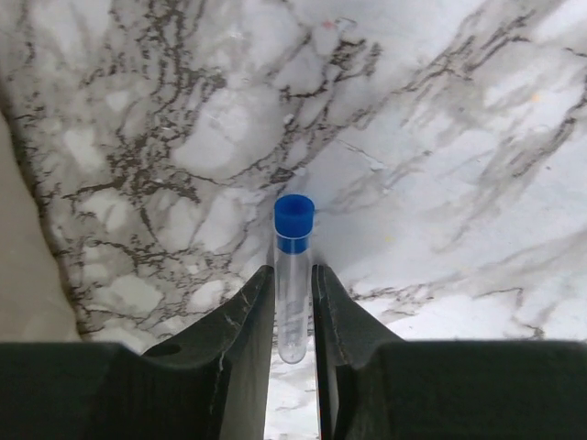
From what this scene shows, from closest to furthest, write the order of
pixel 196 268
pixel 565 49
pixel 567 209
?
pixel 565 49
pixel 567 209
pixel 196 268

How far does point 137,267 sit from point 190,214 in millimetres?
40

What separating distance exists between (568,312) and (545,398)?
0.147 meters

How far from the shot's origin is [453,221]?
128mm

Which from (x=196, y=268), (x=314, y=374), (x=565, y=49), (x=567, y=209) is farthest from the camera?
(x=314, y=374)

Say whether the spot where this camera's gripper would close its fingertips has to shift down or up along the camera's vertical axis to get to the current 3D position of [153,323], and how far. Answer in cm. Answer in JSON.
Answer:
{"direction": "down", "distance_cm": 2.6}

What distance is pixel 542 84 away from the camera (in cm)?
9.8

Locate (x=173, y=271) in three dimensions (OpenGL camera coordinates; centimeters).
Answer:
(-4.7, -2.1, -16.0)

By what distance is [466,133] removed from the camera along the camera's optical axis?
0.358ft

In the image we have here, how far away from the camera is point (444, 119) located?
4.23 inches

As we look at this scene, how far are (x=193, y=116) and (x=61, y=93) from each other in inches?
1.52

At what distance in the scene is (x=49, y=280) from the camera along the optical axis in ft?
0.504

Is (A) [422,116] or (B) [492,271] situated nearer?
(A) [422,116]

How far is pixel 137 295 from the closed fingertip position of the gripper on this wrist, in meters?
0.073

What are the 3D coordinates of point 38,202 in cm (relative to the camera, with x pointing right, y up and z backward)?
(-9.1, 0.6, -14.6)

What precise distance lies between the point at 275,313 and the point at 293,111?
8.8cm

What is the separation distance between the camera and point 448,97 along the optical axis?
0.341 feet

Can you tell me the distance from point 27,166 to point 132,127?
0.144ft

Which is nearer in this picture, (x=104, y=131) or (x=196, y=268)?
(x=104, y=131)

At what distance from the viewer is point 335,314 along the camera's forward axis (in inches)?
3.76

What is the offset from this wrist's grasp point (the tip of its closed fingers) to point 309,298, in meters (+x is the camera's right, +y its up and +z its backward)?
(0.005, -0.011, -0.009)

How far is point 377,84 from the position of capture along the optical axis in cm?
10.5

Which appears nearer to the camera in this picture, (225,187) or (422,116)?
(422,116)

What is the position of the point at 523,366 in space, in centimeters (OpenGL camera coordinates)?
(1.9, -1.2, -3.2)

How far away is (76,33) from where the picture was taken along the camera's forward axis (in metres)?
0.107

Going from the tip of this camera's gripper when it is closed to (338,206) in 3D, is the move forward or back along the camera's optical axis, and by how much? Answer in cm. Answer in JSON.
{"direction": "back", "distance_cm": 1.9}
